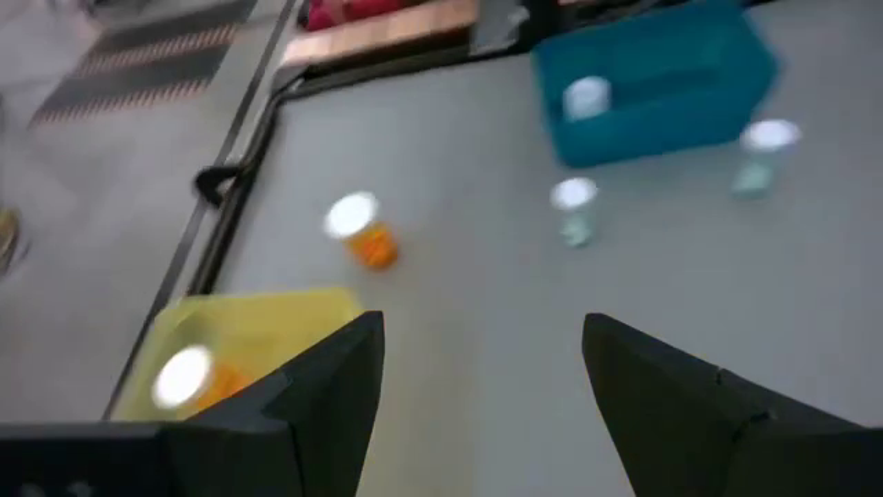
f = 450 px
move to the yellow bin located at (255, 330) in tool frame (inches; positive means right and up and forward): -8, -6, 11
